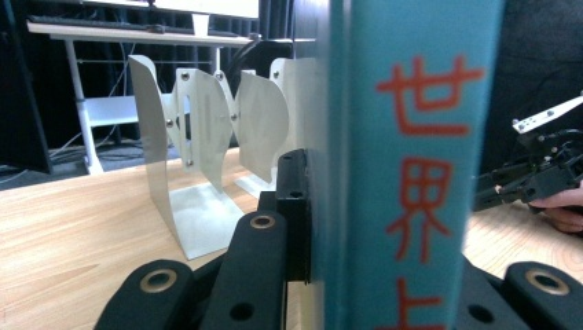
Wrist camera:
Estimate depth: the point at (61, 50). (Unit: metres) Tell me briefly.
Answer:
It's 1.53 metres away.
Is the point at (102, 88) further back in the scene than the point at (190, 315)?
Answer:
yep
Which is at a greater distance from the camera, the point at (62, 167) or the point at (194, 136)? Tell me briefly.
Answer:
Looks like the point at (62, 167).
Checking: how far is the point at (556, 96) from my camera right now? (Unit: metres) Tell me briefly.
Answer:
It's about 1.04 metres away.
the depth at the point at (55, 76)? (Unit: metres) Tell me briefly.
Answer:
Roughly 1.55 metres from the viewpoint.
